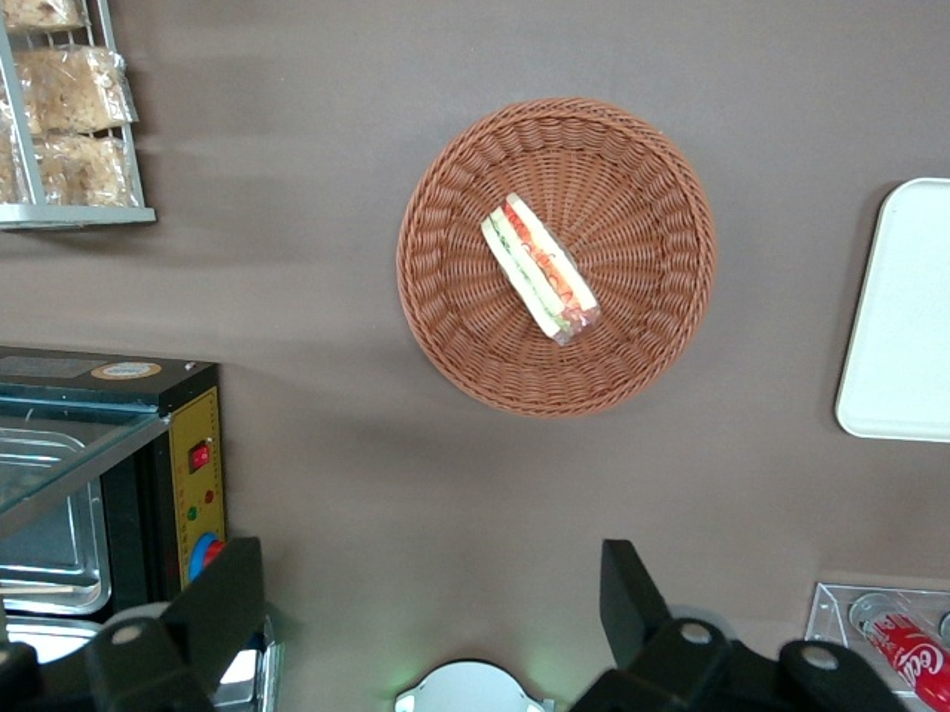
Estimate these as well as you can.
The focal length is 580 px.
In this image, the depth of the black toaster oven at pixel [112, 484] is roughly 20.9 inches.
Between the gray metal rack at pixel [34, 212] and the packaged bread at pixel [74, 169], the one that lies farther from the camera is the packaged bread.
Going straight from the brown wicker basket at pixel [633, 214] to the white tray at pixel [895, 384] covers 13.3 inches.
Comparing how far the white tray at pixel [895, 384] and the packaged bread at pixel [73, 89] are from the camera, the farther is the white tray.
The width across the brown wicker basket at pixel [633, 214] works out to 11.4 inches.
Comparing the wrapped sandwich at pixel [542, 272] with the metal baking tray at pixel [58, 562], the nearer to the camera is the wrapped sandwich.
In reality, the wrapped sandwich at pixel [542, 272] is 2.1 inches wide.
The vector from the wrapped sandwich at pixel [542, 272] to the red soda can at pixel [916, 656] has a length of 22.1 inches.
